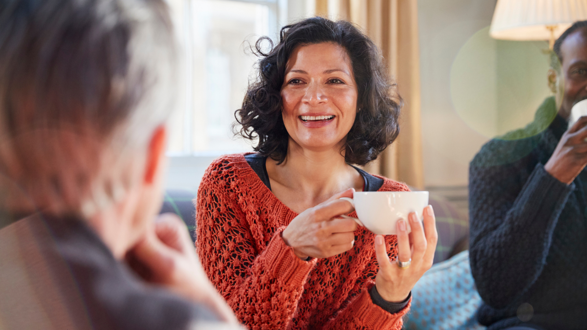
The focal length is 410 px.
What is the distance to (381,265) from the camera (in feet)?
1.96

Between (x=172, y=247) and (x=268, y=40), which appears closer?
(x=172, y=247)

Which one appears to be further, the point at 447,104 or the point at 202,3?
the point at 447,104

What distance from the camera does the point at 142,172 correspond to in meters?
0.21

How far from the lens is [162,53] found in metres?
0.21

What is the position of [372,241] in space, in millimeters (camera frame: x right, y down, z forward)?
(157, 152, 812)

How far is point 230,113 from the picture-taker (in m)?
1.73

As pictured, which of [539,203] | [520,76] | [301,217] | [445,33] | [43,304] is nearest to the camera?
[43,304]

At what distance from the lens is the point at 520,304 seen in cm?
89

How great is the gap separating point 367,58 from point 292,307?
493 millimetres

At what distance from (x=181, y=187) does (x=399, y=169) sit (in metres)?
0.94

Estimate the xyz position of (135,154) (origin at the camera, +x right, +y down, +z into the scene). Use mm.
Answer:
(-79, -5, 205)

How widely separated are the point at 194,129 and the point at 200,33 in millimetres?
490

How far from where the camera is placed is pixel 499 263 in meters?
0.88

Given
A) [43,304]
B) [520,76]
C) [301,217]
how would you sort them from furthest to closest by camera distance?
[520,76]
[301,217]
[43,304]

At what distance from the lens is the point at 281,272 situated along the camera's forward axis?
59cm

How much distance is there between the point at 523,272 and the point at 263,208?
565 mm

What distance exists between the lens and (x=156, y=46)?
21 centimetres

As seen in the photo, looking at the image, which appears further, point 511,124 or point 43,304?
point 511,124

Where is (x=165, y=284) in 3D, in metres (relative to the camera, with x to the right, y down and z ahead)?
(-0.07, 0.06, 0.22)

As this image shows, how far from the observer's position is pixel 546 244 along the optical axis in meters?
0.84

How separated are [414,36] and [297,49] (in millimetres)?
1119

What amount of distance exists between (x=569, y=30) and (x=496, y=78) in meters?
1.05
